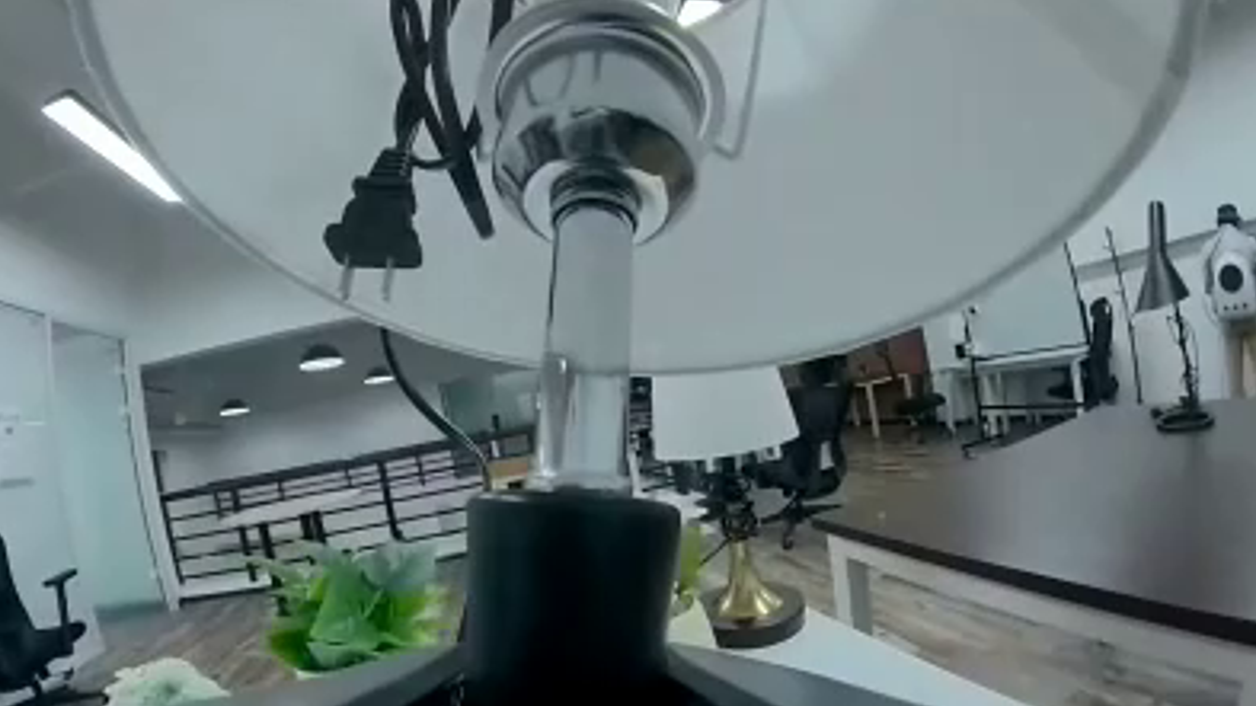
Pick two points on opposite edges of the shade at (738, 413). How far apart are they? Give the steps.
Actual span ≈ 13.8 cm
Edges: (655, 420), (792, 410)
Span in pixels = √((792 - 655)² + (420 - 410)²) = 137 px
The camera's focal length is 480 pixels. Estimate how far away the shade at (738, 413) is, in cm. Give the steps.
Depth = focal length × actual span / span in pixels = 480 × 13.8 / 137 = 48.4 cm
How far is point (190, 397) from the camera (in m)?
3.508
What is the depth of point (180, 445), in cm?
349.2
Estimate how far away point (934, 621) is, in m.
1.514
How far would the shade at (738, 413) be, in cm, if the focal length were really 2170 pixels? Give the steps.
Depth = focal length × actual span / span in pixels = 2170 × 13.8 / 137 = 218.6 cm
